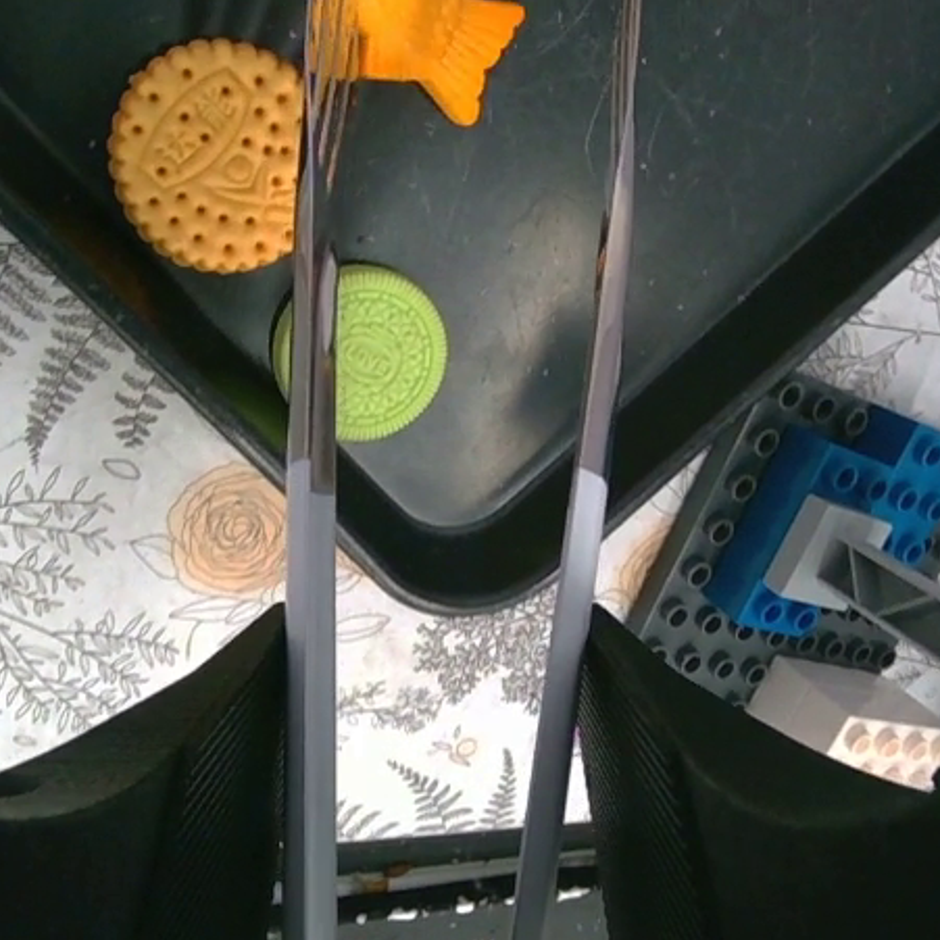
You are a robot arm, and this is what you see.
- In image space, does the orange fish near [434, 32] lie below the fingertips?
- No.
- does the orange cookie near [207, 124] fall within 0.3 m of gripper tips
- Yes.
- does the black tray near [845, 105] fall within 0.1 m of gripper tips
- No.
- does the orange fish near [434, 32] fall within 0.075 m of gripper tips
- No.
